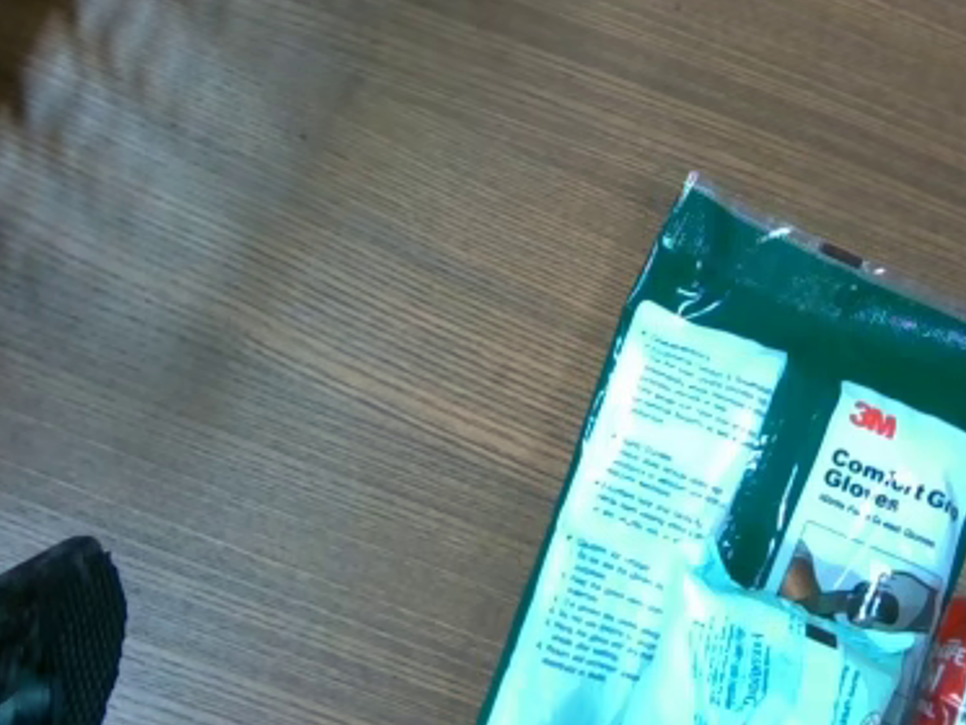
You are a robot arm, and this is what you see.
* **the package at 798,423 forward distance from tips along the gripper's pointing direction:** 152 millimetres.
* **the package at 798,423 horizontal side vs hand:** Right.
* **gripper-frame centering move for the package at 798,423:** 76 millimetres to the right and 85 millimetres down.
